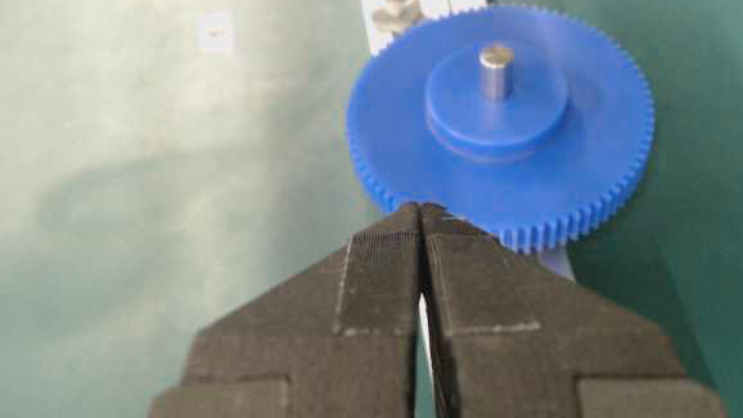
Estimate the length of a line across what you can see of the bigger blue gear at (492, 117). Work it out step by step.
Physical size: about 11.8 cm
Opposite edges: (359, 78), (645, 163)
Apparent size = sqrt((645 - 359)^2 + (163 - 78)^2) = 298 px
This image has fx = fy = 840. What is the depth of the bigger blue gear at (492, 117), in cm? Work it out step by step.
Depth = focal length * physical size / apparent size = 840 * 11.8 / 298 = 33.3 cm
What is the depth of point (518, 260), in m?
0.122
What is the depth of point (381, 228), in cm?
14.0
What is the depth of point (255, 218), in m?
0.365
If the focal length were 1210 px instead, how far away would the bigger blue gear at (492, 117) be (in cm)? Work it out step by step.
Depth = focal length * physical size / apparent size = 1210 * 11.8 / 298 = 47.9 cm
